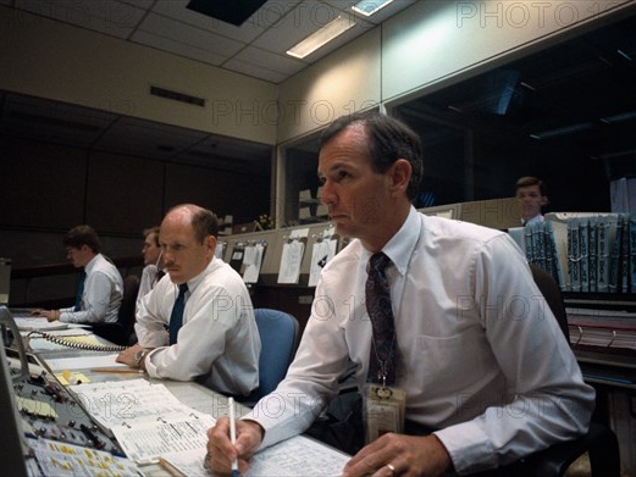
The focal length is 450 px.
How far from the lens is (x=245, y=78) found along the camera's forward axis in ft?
16.1

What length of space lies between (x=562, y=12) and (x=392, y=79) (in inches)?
54.2

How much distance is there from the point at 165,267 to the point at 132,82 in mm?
3222

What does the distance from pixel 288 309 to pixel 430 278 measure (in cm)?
220

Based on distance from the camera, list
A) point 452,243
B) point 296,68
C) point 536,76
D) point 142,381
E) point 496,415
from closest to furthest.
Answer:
point 496,415 → point 452,243 → point 142,381 → point 536,76 → point 296,68

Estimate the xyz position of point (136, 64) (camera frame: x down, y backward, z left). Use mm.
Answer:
(-1640, -4325, 1706)

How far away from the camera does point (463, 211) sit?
83.9 inches

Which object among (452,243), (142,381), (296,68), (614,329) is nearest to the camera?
(452,243)

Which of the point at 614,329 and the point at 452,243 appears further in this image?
the point at 614,329

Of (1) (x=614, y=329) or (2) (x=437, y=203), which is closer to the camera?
(1) (x=614, y=329)

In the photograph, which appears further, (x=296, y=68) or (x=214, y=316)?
(x=296, y=68)

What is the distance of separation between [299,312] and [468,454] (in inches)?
91.4

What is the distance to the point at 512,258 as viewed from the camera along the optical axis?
0.99 metres

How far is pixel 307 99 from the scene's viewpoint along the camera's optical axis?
15.2ft

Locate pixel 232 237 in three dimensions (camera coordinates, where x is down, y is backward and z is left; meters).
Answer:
(-0.01, -3.88, 0.72)

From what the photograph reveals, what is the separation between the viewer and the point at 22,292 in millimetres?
5164

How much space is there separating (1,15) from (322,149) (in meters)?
4.03

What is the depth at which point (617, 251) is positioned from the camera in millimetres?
1721

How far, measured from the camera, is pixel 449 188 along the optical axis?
4.17 meters

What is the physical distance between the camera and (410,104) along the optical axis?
381 cm

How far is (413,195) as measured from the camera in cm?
119

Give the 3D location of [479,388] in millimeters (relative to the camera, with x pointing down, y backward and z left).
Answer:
(334, -1001, -359)

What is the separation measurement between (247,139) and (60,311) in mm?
2504
